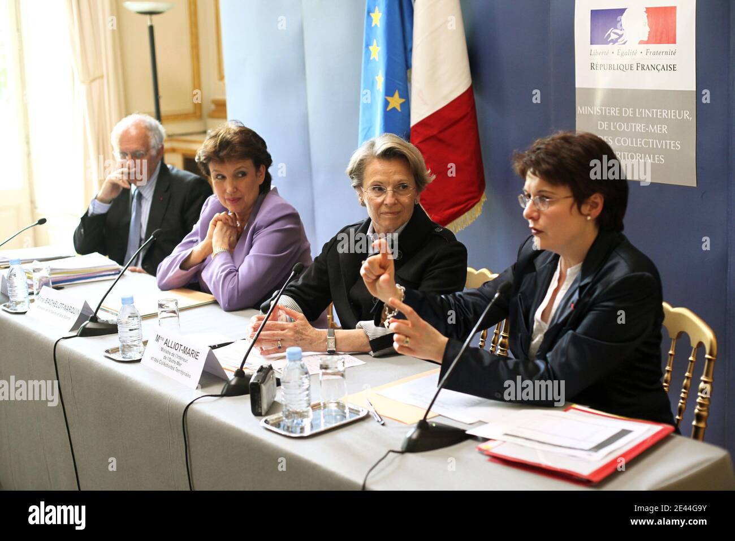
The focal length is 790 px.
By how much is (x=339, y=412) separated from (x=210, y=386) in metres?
0.43

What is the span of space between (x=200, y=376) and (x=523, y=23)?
1.95 m

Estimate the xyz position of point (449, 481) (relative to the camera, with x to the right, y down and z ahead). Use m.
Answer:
(0.15, 0.39, 1.47)

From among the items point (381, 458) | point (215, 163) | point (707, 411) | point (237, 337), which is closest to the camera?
point (381, 458)

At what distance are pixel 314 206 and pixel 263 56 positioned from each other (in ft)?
2.99

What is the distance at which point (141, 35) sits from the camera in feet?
19.7

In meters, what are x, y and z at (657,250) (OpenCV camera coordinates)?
(1.03, -0.07, 2.81)

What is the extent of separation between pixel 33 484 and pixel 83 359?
0.74m

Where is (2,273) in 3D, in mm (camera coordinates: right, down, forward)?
(-1607, 14, 3461)

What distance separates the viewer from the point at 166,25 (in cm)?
609

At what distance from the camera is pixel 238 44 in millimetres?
4617

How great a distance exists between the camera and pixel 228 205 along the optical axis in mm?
3084

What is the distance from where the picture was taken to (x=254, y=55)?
4.52 metres

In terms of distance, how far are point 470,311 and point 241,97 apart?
2853 mm

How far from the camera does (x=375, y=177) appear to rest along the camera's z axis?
8.24 feet

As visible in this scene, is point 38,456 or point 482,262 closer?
point 38,456

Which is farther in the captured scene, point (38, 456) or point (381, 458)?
point (38, 456)

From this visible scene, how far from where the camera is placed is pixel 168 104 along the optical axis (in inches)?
245

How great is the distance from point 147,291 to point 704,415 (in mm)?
2154

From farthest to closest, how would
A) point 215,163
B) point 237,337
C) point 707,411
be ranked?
point 215,163 → point 237,337 → point 707,411

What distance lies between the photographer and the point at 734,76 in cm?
250

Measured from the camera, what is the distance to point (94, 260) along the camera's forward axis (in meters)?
3.60

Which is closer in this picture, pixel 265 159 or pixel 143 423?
pixel 143 423
